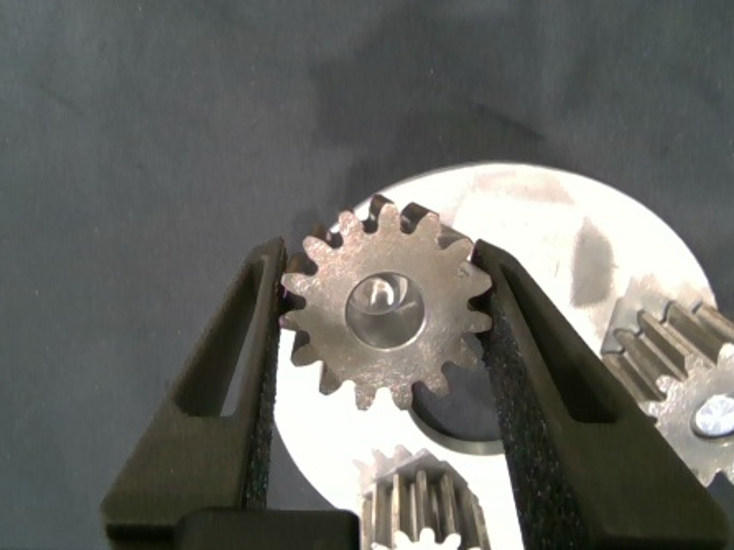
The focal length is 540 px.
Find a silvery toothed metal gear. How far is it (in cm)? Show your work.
Location: (385, 280)
Opposite edges: (382, 198), (390, 392)
Span in the image = √((390 - 382)² + (392 - 198)²) = 194 px
Actual span ≈ 4.0 cm
Distance from the camera = focal length · actual span / span in the image = 540 · 4.0 / 194 = 11.1 cm
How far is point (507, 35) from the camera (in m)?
0.140
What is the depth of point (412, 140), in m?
0.151
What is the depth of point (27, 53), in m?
0.152
